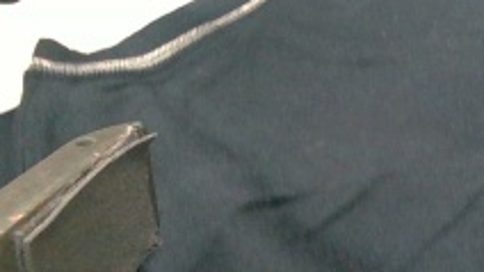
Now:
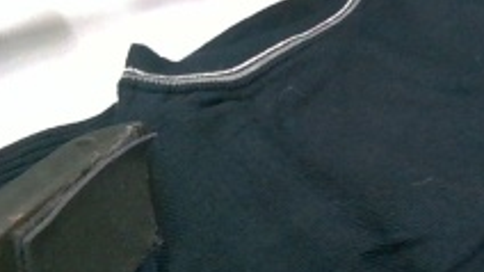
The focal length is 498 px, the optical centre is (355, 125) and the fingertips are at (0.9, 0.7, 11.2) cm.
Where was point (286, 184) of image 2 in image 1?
[180, 153]
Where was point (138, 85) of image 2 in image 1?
[43, 76]
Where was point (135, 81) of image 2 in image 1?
[41, 72]
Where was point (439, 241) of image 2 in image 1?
[320, 194]
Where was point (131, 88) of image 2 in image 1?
[35, 78]
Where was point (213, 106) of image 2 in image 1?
[119, 90]
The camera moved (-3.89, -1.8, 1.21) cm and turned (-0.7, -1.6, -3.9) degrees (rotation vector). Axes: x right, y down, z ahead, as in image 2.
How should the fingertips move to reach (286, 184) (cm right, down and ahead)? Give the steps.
Match in image 1: (180, 153)
Lens distortion: small
Corrected for the turn = (180, 153) rotated by (0.7, 1.6, 3.9) degrees = (194, 135)
Disparity in x = 194 − 286 = -92 px
Pixels from centre = 194 − 355 = -161 px
Depth = (focal length × move right − pixels from centre × move ahead) / disparity = (498 × (-3.89) − (-161) × 1.21) / (-92) = (-1937.22 − (-194.81)) / (-92) = -1742.41 / (-92) = 18.9 cm
Right of the camera = (x − centre x) × depth / focal length = (286 − 355) × 18.9 / 498 = -2.6 cm
Down from the camera = (y − centre y) × depth / focal length = (184 − 125) × 18.9 / 498 = 2.2 cm
Offset = (right, down, depth) − fingertips = (-2.6, 2.2, 18.9) − (0.9, 0.7, 11.2) = (-3.5, 1.5, 7.7) cm
Between the fingers? no
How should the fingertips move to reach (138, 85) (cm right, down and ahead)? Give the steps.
Match in image 1: (43, 76)
Lens distortion: small
Corrected for the turn = (43, 76) rotated by (0.7, 1.6, 3.9) degrees = (66, 50)
Disparity in x = 66 − 138 = -72 px
Pixels from centre = 66 − 355 = -289 px
Depth = (focal length × move right − pixels from centre × move ahead) / disparity = (498 × (-3.89) − (-289) × 1.21) / (-72) = (-1937.22 − (-349.69)) / (-72) = -1587.53 / (-72) = 22.0 cm
Right of the camera = (x − centre x) × depth / focal length = (138 − 355) × 22.0 / 498 = -9.6 cm
Down from the camera = (y − centre y) × depth / focal length = (85 − 125) × 22.0 / 498 = -1.8 cm
Offset = (right, down, depth) − fingertips = (-9.6, -1.8, 22.0) − (0.9, 0.7, 11.2) = (-10.5, -2.5, 10.8) cm
Between the fingers? no
